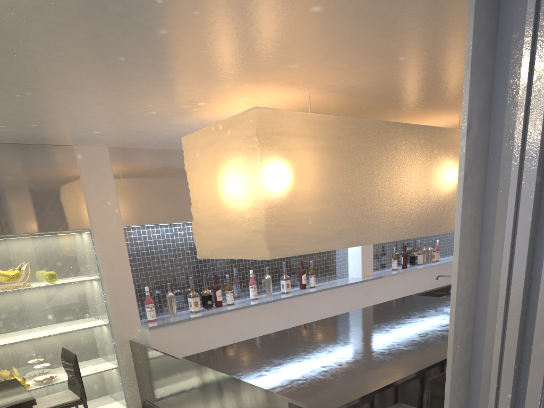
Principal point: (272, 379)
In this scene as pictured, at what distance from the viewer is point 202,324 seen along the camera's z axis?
7.70 ft

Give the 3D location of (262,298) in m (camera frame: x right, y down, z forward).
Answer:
(-0.06, -0.50, 2.68)

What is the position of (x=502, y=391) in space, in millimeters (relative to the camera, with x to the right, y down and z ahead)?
(375, 20, 711)

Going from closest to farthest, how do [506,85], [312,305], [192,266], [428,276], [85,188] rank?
[506,85] < [85,188] < [192,266] < [312,305] < [428,276]

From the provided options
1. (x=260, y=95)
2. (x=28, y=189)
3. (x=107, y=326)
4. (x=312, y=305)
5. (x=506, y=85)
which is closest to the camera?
(x=506, y=85)

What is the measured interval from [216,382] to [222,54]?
97cm

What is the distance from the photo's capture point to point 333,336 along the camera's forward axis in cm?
190

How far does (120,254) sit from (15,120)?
0.73 meters

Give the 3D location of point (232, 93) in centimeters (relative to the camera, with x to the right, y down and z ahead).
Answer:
(-12, -85, 130)

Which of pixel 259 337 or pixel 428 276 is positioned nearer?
pixel 259 337

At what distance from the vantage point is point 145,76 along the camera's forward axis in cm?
110

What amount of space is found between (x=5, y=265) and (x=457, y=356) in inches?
70.5

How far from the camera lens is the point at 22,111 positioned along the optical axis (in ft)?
4.29

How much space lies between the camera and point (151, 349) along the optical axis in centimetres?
200

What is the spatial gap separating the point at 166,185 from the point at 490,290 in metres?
1.83

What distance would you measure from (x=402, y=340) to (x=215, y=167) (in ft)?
3.10

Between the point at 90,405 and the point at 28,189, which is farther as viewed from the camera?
the point at 90,405

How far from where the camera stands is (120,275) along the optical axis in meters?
2.10

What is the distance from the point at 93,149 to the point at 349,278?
1923mm

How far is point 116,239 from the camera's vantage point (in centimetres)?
205

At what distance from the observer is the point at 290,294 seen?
2745mm

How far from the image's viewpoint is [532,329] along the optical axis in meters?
0.67

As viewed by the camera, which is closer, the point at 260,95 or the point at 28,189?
the point at 260,95
